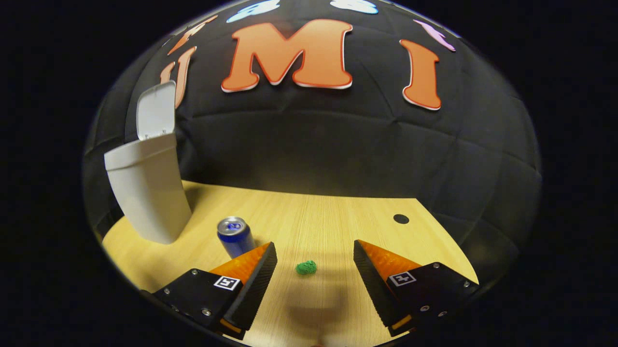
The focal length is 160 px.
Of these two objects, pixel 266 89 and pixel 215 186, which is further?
pixel 215 186

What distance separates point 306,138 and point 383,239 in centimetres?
40.7

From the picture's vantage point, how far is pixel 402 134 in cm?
43.7

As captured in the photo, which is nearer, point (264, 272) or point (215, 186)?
point (264, 272)

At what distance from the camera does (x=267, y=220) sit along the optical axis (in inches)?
16.69

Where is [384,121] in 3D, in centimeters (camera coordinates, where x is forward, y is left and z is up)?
(42.1, -23.7, 20.3)

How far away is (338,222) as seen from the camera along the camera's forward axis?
42.9 cm

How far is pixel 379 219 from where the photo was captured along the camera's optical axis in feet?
1.433

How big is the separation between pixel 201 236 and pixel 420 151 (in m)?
0.778

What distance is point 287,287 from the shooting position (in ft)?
0.719

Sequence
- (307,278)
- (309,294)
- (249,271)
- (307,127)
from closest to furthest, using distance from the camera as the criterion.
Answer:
(249,271) → (309,294) → (307,278) → (307,127)

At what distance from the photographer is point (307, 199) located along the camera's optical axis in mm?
543

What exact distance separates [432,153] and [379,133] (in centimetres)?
25.8

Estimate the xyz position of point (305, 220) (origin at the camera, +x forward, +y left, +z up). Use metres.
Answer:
(0.434, 0.013, -0.142)

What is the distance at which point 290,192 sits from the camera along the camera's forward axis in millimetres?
587

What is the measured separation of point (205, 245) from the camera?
290 mm

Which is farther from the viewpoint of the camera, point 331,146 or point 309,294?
point 331,146

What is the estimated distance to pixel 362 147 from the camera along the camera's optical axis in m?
0.477

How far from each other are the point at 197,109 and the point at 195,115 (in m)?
0.029

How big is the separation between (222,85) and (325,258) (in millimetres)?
640

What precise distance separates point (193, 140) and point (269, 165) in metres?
0.341

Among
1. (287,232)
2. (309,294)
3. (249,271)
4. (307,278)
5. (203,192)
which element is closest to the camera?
(249,271)

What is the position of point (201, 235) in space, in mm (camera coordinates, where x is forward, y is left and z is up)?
(318, 296, -180)
